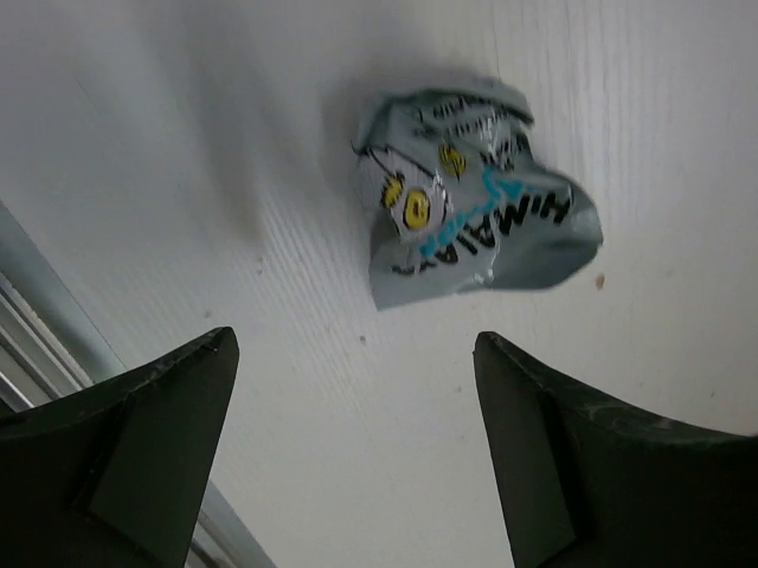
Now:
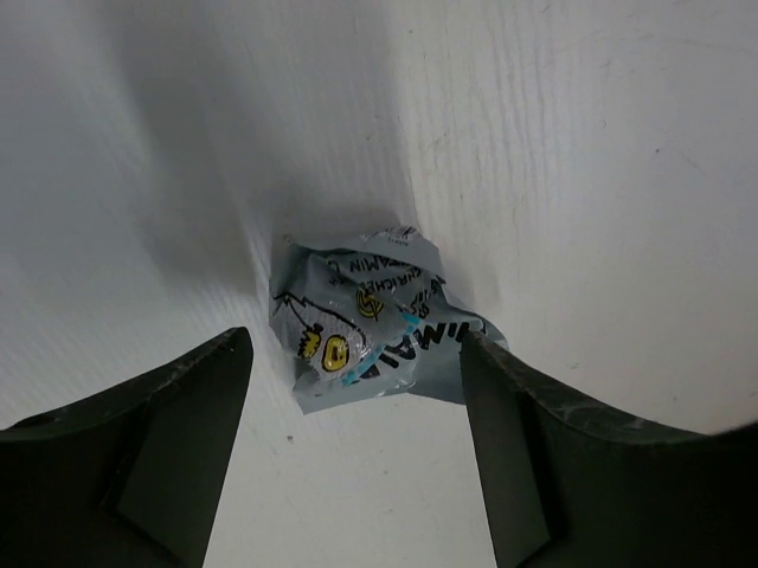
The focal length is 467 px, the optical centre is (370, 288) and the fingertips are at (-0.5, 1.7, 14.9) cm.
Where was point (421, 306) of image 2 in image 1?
[506, 160]
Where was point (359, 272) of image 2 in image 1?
[442, 118]
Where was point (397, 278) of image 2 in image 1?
[483, 117]
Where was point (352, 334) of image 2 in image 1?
[434, 188]
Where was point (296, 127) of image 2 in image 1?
out of view
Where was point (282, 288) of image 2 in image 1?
[365, 140]
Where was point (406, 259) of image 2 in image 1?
[492, 102]
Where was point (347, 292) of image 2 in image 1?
[430, 143]
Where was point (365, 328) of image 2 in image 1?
[447, 186]
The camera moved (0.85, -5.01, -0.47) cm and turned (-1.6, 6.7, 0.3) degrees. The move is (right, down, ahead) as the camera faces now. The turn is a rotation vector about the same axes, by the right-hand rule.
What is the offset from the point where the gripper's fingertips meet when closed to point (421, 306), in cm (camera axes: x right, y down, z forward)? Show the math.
Same point in image 1: (506, 160)
Lens distortion: small
Without the rotation = (506, 160) rotated by (1.6, -6.7, -0.3) degrees = (449, 149)
Parallax in y = 149 - 306 = -157 px
Pixels from centre = 149 - 288 = -139 px
Depth = (focal length * move down - pixels from centre * move ahead) / parallax = (467 * (-5.01) - (-139) * (-0.47)) / (-157) = (-2339.67 - 65.33) / (-157) = -2405 / (-157) = 15.3 cm
Right of the camera = (x - centre x) * depth / focal length = (421 - 370) * 15.3 / 467 = 1.7 cm
Down from the camera = (y - centre y) * depth / focal length = (306 - 288) * 15.3 / 467 = 0.6 cm
Offset = (right, down, depth) - fingertips = (1.7, 0.6, 15.3) - (-0.5, 1.7, 14.9) = (2.2, -1.1, 0.4) cm
Would the fingertips close on that exact spot? maybe
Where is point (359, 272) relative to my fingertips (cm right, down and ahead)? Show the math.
Same point in image 1: (442, 118)
Lens distortion: small
Without the rotation = (442, 118) rotated by (1.6, -6.7, -0.3) degrees = (386, 105)
Parallax in y = 105 - 272 = -167 px
Pixels from centre = 105 - 288 = -183 px
Depth = (focal length * move down - pixels from centre * move ahead) / parallax = (467 * (-5.01) - (-183) * (-0.47)) / (-167) = (-2339.67 - 86.01) / (-167) = -2425.68 / (-167) = 14.5 cm
Right of the camera = (x - centre x) * depth / focal length = (359 - 370) * 14.5 / 467 = -0.3 cm
Down from the camera = (y - centre y) * depth / focal length = (272 - 288) * 14.5 / 467 = -0.5 cm
Offset = (right, down, depth) - fingertips = (-0.3, -0.5, 14.5) - (-0.5, 1.7, 14.9) = (0.2, -2.2, -0.4) cm
Would the fingertips close on that exact spot? maybe
